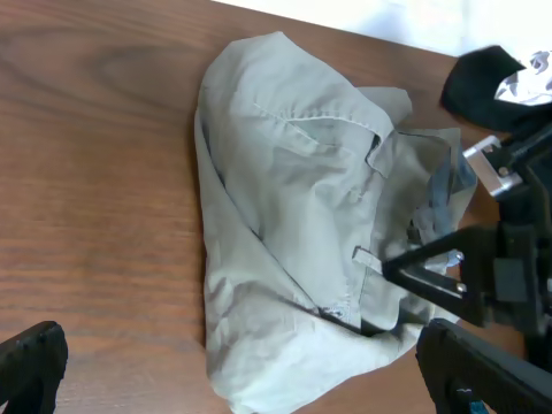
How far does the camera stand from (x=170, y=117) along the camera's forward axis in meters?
0.346

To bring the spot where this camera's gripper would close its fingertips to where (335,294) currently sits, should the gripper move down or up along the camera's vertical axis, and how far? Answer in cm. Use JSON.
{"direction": "down", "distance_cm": 3.9}

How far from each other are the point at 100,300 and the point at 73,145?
0.131 metres

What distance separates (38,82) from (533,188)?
385mm

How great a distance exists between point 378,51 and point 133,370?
18.02 inches

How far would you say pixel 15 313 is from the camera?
0.255 meters

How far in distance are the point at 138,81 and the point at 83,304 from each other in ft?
0.672

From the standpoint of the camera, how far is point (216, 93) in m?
0.330

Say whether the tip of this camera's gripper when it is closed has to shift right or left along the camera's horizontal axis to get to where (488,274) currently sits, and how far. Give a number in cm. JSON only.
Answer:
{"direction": "right", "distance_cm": 14.1}

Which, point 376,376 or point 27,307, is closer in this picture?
point 27,307

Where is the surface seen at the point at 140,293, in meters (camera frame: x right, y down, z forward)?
(-0.111, 0.071, 0.296)

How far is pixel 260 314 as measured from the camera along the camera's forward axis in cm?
28.9

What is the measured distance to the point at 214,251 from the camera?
1.011 feet

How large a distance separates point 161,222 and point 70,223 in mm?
72

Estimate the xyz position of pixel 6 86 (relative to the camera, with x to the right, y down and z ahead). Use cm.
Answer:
(-22.4, -10.0, 28.9)

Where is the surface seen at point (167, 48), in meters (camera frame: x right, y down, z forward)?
(-0.108, -0.157, 0.362)

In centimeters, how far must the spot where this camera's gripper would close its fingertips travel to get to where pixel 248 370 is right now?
20.6

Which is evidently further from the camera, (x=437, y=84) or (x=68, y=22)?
(x=437, y=84)

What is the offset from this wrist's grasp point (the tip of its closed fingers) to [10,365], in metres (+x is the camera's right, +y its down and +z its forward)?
(-0.043, -0.002, -0.026)

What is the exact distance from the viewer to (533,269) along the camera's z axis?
0.231 metres

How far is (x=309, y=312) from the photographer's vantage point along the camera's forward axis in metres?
0.298

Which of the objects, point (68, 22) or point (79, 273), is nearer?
point (79, 273)

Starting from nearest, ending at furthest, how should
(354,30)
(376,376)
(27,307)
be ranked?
(27,307) → (376,376) → (354,30)

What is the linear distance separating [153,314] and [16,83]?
0.737 ft

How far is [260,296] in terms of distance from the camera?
293 mm

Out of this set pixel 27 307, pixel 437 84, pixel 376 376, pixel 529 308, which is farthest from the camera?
pixel 437 84

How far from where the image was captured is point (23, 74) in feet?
0.976
